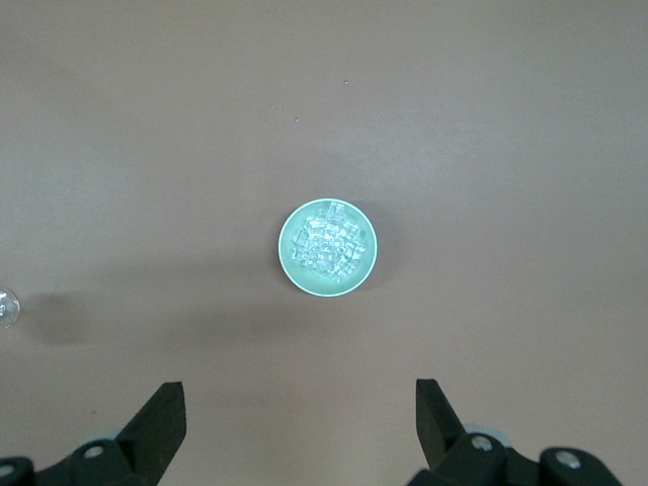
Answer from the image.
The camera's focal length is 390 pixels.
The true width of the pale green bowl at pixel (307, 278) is 13.8 cm.
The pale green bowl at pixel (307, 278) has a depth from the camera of 56.6 cm.
